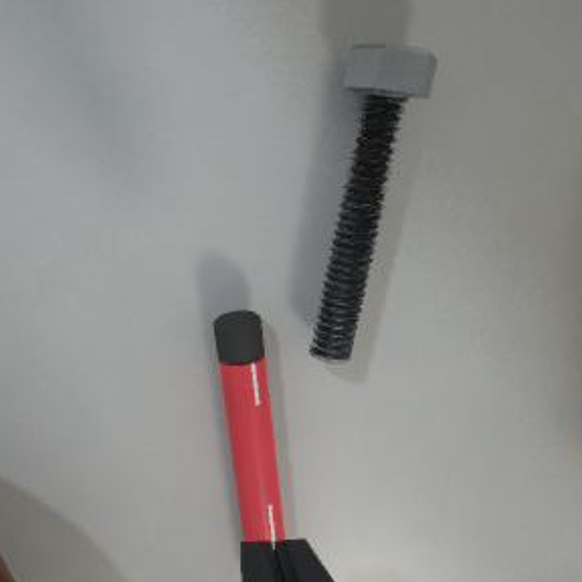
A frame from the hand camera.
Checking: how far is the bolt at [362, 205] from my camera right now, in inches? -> 6.4in from the camera.
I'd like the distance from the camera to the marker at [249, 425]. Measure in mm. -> The marker at [249, 425] sits about 173mm away.
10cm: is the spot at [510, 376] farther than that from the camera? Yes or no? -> yes
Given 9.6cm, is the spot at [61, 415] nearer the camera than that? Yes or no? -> no
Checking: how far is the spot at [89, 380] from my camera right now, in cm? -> I'd estimate 17.6cm.
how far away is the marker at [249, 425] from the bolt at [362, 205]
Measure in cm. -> About 6.8cm apart.
